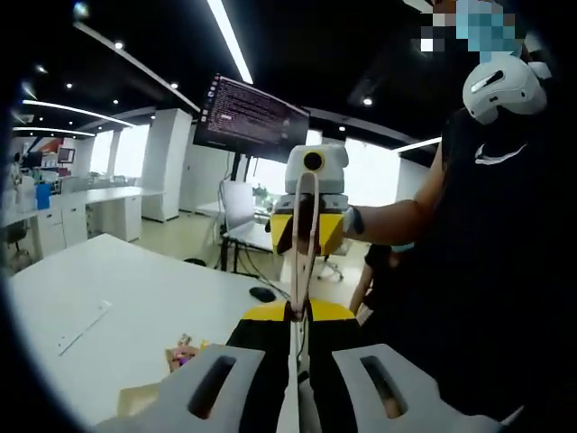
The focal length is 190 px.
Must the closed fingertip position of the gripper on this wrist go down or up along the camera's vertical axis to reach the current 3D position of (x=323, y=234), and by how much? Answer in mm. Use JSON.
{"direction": "up", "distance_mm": 39}

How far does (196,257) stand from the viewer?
2361mm

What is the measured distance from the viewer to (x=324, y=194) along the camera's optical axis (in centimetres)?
24.0

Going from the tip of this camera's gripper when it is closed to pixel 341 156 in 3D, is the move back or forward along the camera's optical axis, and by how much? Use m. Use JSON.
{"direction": "forward", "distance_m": 0.122}

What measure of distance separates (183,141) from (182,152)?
257 millimetres

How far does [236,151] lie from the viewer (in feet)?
2.487

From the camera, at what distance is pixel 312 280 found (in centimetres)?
247.5

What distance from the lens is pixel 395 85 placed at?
1972 millimetres

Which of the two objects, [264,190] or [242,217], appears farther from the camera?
[264,190]

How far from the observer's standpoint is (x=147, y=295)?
46.1cm

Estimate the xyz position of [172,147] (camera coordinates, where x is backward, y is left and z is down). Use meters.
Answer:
(-3.250, 2.637, -1.530)

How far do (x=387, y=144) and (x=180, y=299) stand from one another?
518.0cm

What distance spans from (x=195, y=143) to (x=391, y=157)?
5.011 meters

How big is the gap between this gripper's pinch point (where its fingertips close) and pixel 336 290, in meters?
2.366

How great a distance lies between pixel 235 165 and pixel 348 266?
9.061 ft

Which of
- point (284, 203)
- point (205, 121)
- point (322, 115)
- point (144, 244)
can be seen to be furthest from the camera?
point (322, 115)

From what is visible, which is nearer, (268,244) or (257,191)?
(268,244)

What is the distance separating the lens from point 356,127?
4126 mm

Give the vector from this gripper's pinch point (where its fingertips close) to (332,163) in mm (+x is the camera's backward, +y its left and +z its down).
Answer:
(-105, -48, -120)

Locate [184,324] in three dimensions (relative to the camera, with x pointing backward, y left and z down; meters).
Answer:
(-0.414, 0.318, 0.300)

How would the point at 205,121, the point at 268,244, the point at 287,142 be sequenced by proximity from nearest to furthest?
the point at 205,121
the point at 268,244
the point at 287,142

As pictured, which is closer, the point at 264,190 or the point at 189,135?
the point at 264,190

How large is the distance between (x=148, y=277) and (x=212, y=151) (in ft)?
14.468

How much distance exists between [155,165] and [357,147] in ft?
15.722

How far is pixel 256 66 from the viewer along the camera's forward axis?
2119 mm

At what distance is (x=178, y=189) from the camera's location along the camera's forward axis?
12.537 feet

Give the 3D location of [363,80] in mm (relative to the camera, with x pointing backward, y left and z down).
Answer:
(-2119, -994, -2022)
